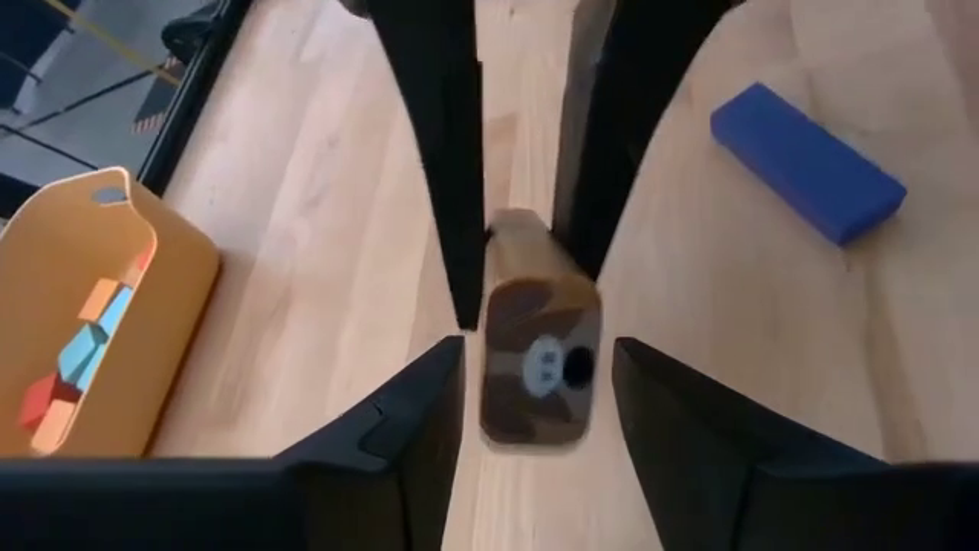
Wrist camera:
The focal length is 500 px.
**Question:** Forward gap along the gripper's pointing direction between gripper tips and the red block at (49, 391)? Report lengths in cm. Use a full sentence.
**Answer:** The along-axis distance from the fingertips to the red block at (49, 391) works out to 17.9 cm.

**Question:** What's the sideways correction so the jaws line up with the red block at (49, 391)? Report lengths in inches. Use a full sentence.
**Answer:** To line the gripper up with the red block at (49, 391), it needs to move 11.8 in left.

